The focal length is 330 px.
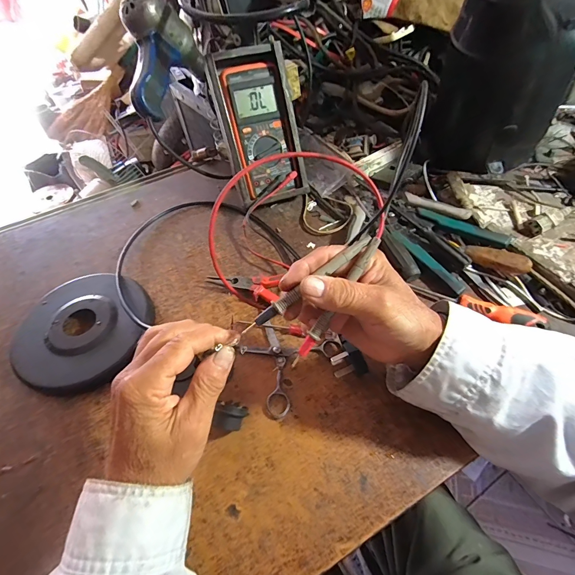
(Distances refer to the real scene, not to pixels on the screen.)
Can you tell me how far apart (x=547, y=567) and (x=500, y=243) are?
95.5 cm

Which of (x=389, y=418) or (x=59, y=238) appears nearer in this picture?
(x=389, y=418)

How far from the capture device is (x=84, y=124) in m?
1.738

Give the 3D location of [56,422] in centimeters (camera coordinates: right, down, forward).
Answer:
(-24.3, 14.2, 34.4)

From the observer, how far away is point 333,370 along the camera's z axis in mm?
368

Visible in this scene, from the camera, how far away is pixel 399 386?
0.312 metres

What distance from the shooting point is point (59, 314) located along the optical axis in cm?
39.9

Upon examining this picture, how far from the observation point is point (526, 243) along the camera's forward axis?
434mm

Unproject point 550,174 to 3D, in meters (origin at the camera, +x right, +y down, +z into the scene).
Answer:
(0.404, -0.174, 0.503)

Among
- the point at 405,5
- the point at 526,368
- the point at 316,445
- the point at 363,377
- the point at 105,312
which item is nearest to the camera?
the point at 526,368

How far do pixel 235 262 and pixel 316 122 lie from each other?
0.330 meters

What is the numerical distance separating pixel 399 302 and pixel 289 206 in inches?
12.99

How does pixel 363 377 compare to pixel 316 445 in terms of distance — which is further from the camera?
pixel 363 377

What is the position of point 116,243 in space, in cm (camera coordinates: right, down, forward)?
(-26.0, -6.6, 49.8)

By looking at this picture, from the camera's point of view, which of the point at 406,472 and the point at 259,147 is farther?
the point at 259,147

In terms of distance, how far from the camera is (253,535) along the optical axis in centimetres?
28.4

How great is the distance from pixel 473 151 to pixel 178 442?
0.558 metres

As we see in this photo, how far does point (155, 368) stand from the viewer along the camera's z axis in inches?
8.87

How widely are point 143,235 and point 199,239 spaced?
89 millimetres

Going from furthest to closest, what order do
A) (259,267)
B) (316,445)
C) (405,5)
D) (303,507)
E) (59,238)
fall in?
(405,5) → (59,238) → (259,267) → (316,445) → (303,507)

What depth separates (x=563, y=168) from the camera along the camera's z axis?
0.526 m

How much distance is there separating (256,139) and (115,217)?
10.33 inches

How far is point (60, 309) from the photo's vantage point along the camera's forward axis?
40.5 cm
